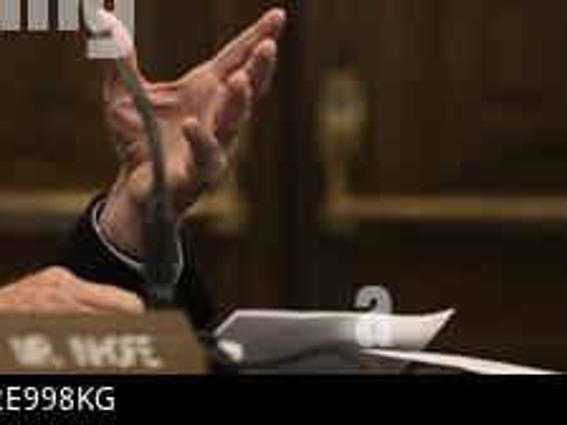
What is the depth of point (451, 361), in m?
4.362
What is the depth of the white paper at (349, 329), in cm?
435.4
